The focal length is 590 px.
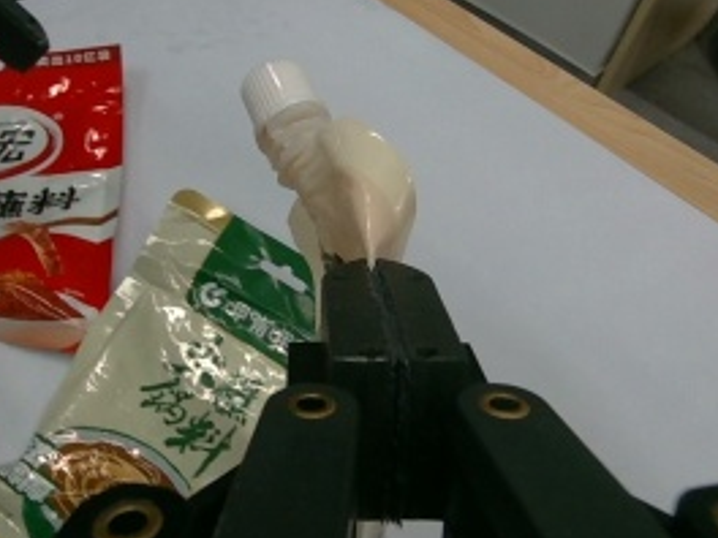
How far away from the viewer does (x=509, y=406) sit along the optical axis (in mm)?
73

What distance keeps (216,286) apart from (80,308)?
6.3cm

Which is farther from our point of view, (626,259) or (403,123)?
(403,123)

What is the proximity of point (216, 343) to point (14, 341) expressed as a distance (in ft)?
0.309

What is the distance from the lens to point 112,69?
0.375 meters

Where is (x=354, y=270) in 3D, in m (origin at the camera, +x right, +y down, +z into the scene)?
(-0.001, 0.000, 0.103)

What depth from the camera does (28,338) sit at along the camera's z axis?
26.1cm

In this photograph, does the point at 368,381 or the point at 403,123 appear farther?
the point at 403,123

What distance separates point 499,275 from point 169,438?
19.4cm

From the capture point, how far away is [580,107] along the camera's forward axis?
1.564 feet

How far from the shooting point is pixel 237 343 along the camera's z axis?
0.271 meters

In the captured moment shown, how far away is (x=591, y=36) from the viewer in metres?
1.430

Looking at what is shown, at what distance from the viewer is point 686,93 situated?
1.617 meters

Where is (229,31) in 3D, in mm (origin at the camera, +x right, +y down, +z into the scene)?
(-99, -182, 446)

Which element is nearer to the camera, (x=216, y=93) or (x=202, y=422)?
(x=202, y=422)

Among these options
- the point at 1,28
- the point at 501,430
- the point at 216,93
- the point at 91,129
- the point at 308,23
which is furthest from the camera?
the point at 308,23

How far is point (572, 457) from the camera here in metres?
0.063

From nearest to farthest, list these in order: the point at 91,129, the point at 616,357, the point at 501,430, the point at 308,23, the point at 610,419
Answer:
the point at 501,430 < the point at 610,419 < the point at 616,357 < the point at 91,129 < the point at 308,23

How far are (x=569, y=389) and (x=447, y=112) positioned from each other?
0.212 meters

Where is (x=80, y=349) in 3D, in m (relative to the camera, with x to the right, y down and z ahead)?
(-0.125, 0.036, 0.257)

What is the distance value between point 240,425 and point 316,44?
0.309 meters

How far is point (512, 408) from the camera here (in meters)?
0.073

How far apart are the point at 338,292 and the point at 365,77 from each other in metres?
0.366
